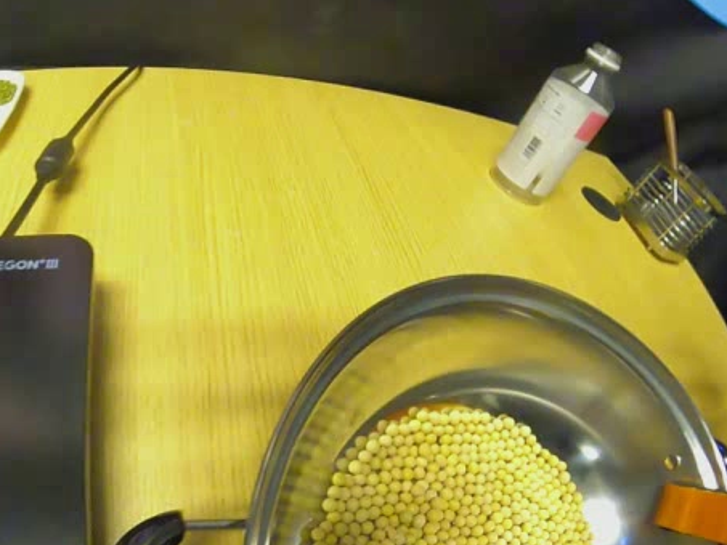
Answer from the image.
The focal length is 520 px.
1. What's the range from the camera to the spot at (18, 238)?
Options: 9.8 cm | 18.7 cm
18.7 cm
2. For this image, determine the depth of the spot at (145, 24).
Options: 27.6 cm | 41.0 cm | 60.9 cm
41.0 cm
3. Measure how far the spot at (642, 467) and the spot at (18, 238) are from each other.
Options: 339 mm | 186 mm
339 mm
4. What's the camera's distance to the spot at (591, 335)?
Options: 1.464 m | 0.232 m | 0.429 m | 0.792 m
0.232 m
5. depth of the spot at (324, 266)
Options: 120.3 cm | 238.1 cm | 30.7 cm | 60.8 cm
30.7 cm
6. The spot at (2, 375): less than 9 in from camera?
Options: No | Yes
Yes
